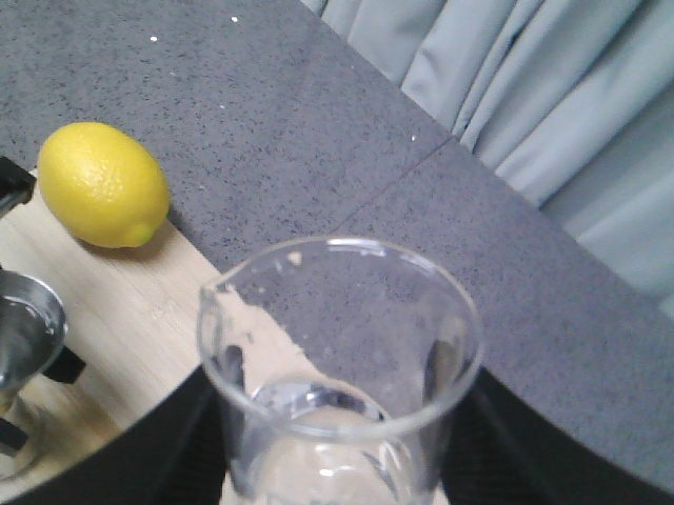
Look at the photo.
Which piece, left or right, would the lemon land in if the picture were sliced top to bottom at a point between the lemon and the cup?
left
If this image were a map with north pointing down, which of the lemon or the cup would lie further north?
the cup
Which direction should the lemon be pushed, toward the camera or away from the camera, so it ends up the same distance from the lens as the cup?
toward the camera
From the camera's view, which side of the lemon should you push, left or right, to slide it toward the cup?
left
